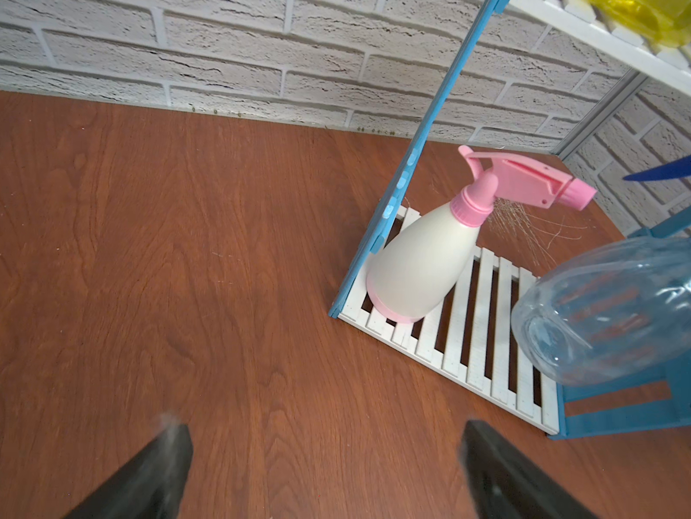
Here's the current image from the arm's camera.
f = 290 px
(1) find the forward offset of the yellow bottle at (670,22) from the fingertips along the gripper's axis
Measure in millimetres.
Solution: around 162 millimetres
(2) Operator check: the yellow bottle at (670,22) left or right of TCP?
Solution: right
